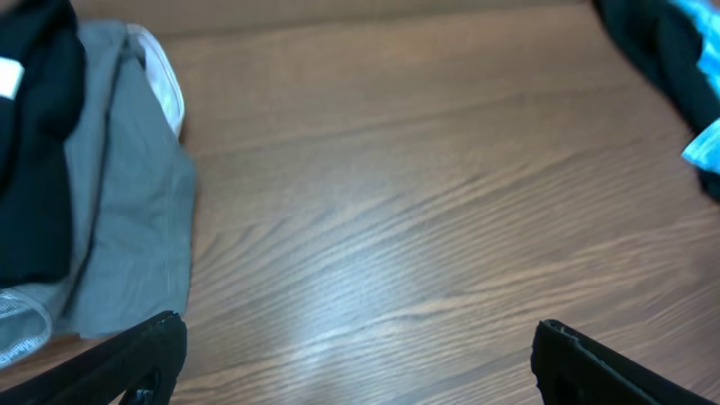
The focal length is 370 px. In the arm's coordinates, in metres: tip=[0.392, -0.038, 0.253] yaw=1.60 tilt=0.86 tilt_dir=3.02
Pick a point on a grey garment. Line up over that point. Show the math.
Grey garment: pixel (131, 169)
Going straight down, the gripper lands at: (309, 348)
Gap right in the picture ~ -0.152 m
Gap up in the picture ~ 0.129 m
Picture right, in the arm's axes = (cos(yaw), sin(yaw)) = (cos(1.60), sin(1.60)) = (-0.029, 1.000)
Picture up, in the arm's axes = (-sin(yaw), cos(yaw)) = (-1.000, -0.029)
Move = gap right * picture right + gap up * picture up = -0.152 * (-0.029, 1.000) + 0.129 * (-1.000, -0.029) = (-0.125, -0.156) m
Goal = tip + move = (0.392, -0.038) + (-0.125, -0.156) = (0.267, -0.194) m
Distance to move = sqrt((-0.125)**2 + (-0.156)**2) = 0.200 m
Lined up already (within 0.02 m)? 0.200 >= 0.02, so no
